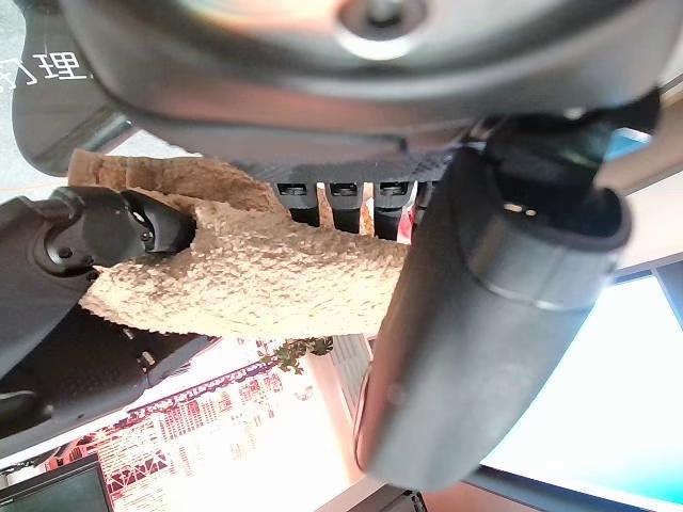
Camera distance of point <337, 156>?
About 7.1 centimetres.
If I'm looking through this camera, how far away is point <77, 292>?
About 9.5 centimetres.
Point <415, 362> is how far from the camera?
About 7.3 centimetres.
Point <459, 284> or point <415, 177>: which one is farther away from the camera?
Point <415, 177>.
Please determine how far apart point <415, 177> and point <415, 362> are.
About 4.7 centimetres.
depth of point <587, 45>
About 4.4 centimetres.
